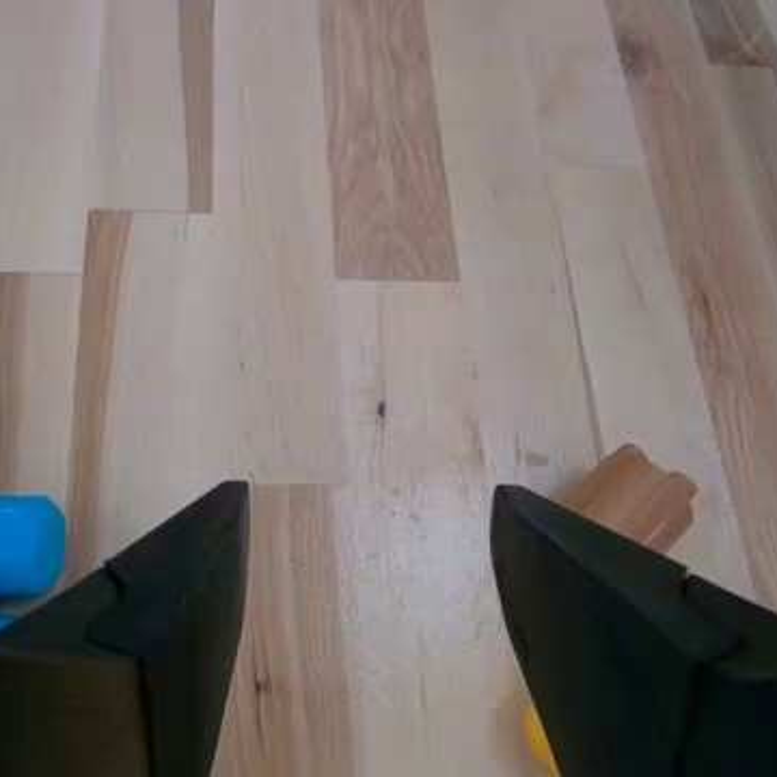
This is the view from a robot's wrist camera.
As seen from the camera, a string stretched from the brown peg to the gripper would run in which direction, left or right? left
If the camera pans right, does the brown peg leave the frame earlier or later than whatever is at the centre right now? later
